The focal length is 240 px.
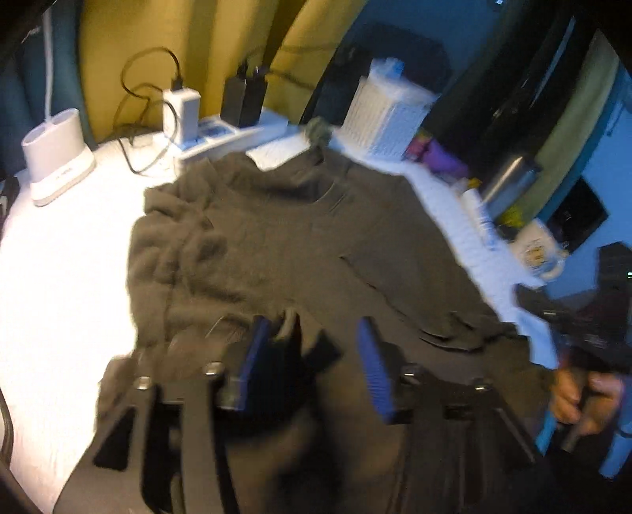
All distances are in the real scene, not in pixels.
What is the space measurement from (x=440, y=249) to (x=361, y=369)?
0.178m

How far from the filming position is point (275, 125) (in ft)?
0.981

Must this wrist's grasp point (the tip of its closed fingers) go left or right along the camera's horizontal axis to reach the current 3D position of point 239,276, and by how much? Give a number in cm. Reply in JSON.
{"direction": "left", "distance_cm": 5.5}

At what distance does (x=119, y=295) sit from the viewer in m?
0.134

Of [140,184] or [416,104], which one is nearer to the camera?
[140,184]

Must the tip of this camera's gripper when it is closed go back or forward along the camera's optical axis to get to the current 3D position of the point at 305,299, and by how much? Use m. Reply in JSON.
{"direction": "forward", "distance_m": 0.052}

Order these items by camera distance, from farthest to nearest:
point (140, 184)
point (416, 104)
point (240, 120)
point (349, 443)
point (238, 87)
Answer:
point (416, 104) > point (240, 120) > point (238, 87) > point (140, 184) > point (349, 443)

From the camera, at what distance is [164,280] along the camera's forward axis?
0.469ft

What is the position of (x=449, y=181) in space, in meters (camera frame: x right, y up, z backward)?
(0.268, 0.159, -0.410)

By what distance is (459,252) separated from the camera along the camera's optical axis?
0.296m

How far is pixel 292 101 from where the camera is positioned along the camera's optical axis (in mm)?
320

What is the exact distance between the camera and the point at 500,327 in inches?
8.29

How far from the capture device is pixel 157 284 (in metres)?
0.139

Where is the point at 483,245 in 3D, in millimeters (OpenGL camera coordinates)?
(280, 26, -331)

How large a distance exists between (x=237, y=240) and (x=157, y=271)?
7.2 cm

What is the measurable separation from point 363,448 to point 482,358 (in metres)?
0.164

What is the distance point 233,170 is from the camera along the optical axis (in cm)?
21.9

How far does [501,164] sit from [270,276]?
1.434 feet

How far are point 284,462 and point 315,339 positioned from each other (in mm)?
91

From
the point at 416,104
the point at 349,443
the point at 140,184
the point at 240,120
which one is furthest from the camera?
the point at 416,104

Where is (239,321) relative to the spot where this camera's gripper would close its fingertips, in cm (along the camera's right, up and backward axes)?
(-5.0, -0.6, -2.5)

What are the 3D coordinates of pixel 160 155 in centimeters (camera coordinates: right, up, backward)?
(-17.4, 12.0, -21.5)

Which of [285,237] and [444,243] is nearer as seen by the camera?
[285,237]

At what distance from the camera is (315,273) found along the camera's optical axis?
0.654 feet

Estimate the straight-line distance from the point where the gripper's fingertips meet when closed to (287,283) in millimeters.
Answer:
61

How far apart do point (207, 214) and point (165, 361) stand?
127mm

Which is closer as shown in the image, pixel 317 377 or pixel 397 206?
pixel 317 377
